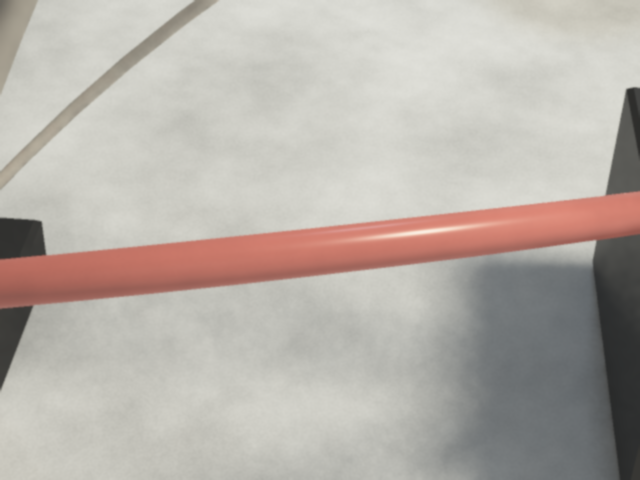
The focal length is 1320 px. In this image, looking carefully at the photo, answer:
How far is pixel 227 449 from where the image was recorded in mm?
415

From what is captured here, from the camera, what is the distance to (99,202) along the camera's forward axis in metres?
0.514

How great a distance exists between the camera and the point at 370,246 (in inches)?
11.38

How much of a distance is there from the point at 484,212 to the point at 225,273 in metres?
0.063

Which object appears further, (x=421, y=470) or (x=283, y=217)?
(x=283, y=217)

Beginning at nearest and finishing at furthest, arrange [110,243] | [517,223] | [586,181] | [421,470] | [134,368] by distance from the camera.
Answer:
[517,223], [421,470], [134,368], [110,243], [586,181]

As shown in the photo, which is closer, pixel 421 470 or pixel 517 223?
pixel 517 223

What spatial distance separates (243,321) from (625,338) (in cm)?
13.1

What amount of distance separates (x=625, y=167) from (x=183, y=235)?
0.167 m

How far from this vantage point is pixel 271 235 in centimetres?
28.6

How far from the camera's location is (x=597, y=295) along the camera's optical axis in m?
0.473

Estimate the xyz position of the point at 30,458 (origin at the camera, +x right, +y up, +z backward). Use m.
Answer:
(-0.090, -0.068, -0.410)

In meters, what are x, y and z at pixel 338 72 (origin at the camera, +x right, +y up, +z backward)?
(0.008, 0.075, -0.595)

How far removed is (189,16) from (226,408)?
4.95 inches

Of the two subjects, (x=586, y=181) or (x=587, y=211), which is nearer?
(x=587, y=211)

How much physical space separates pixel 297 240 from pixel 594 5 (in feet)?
1.336

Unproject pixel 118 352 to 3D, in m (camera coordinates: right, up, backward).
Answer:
(-0.068, -0.038, -0.448)

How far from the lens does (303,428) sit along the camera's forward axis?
42.2 centimetres

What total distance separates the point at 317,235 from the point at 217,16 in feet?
1.197

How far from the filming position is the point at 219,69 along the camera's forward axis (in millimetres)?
594

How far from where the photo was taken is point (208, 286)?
28.5 cm

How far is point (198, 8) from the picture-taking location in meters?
0.398

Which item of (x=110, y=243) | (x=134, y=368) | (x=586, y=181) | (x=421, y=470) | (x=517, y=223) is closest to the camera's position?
(x=517, y=223)
